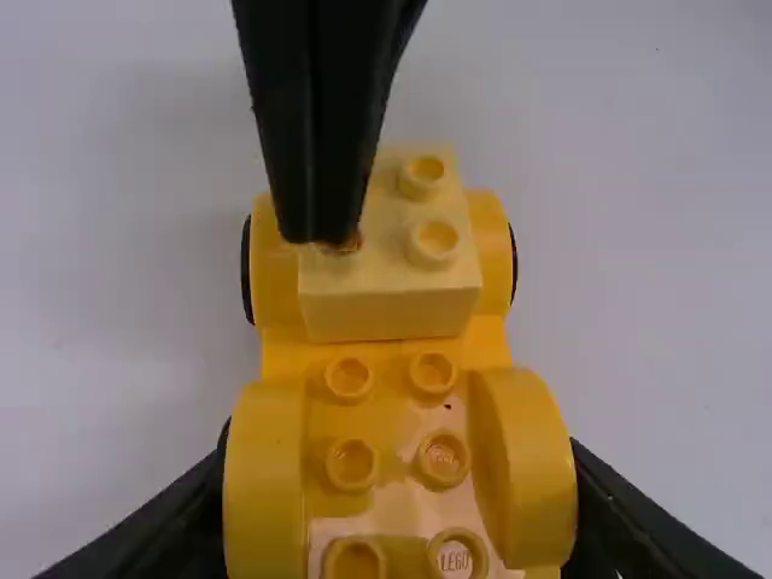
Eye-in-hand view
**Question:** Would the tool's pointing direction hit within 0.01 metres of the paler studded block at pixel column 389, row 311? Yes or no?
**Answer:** no

